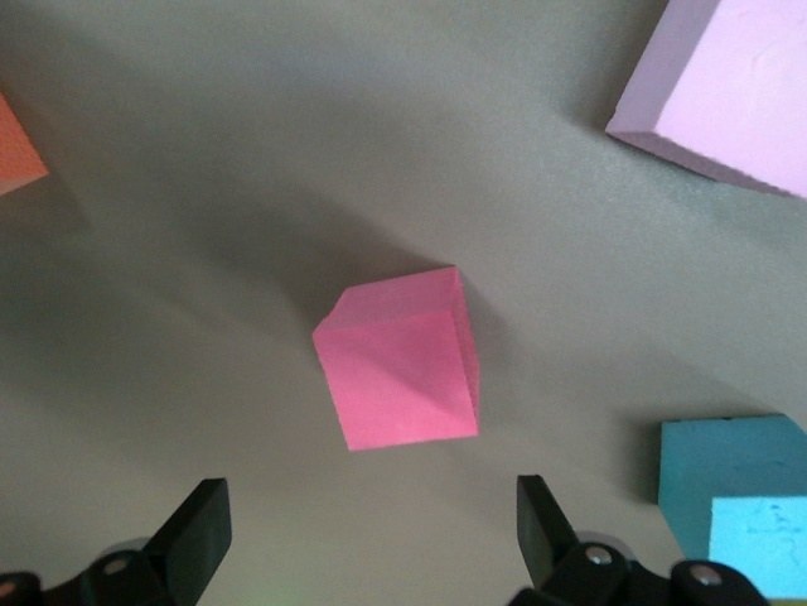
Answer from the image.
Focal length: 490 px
Am I to the right of the orange block at (20, 163), meaning I should slide left? -> Yes
For a straight-on approach to the pink block at (396, 350), what lateral and vertical repositioning does the gripper need first? No need to be exact. -> Jog 1 cm right and 4 cm up.
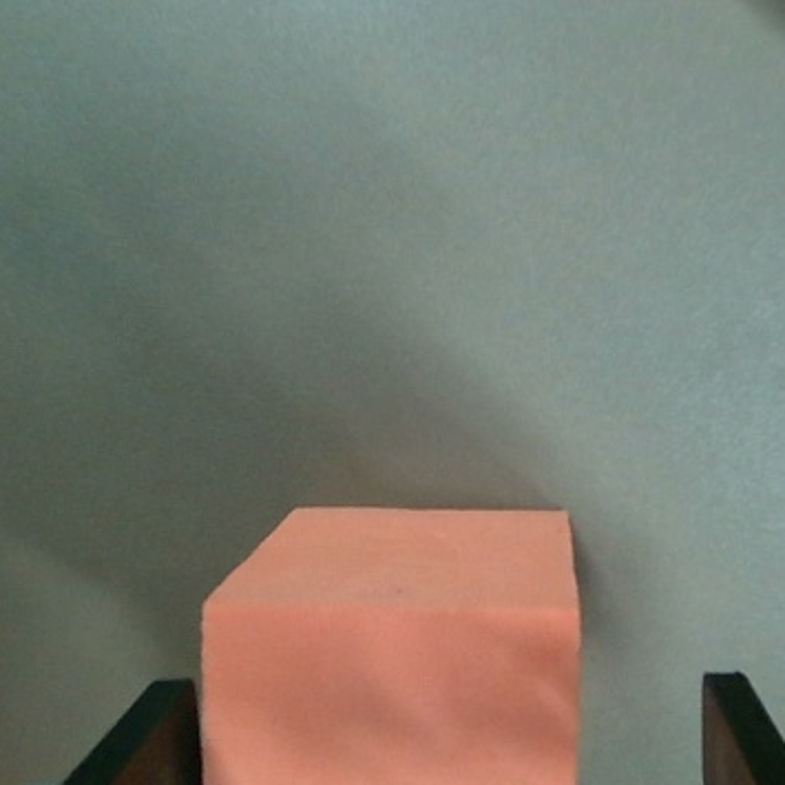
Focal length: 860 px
For a straight-on approach to the orange block at (394, 649), what lateral and vertical repositioning does the gripper need first? No need to be exact. -> Jog 1 cm left and 2 cm up.
